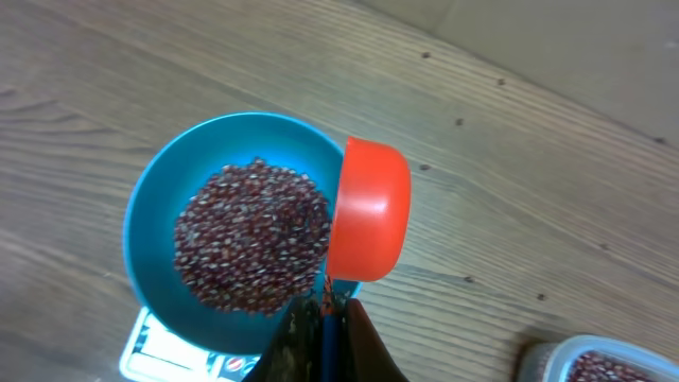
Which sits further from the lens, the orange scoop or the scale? the scale
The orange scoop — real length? roughly 5.3 cm
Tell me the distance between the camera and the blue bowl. roughly 27.3 cm
